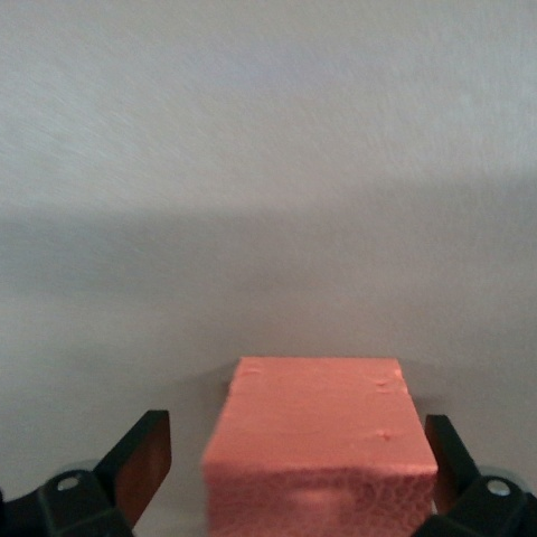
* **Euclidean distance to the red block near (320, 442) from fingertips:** 1.9 inches.
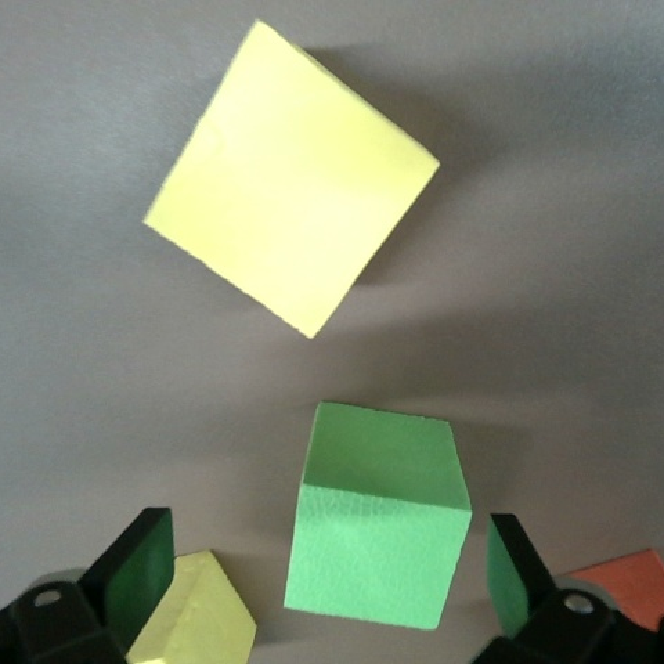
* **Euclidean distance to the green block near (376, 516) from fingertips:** 1.1 inches.
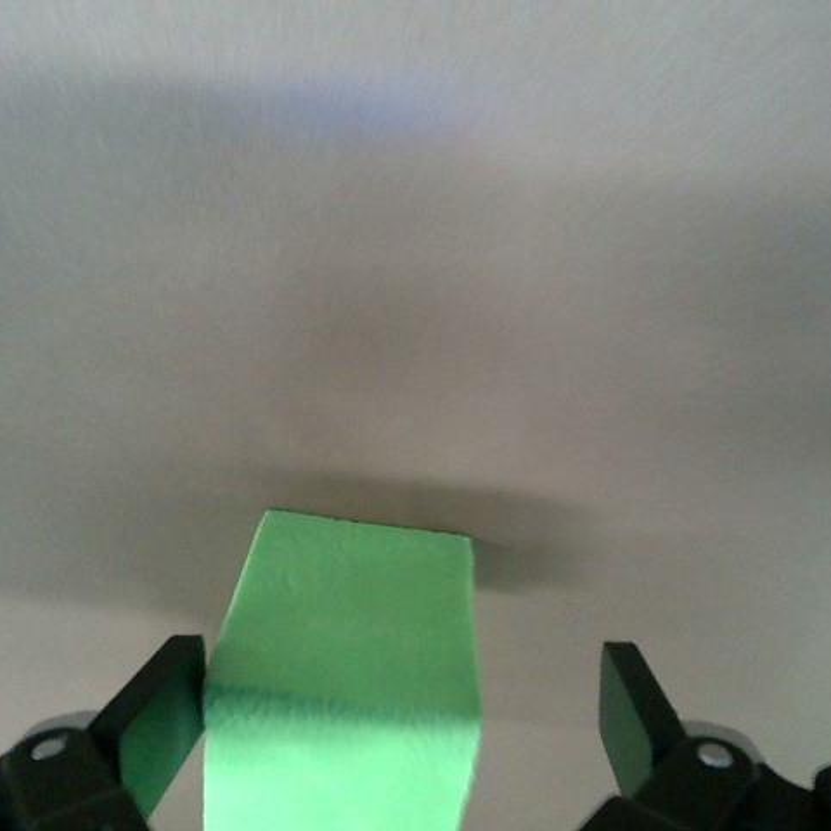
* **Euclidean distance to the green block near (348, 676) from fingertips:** 1.1 inches.
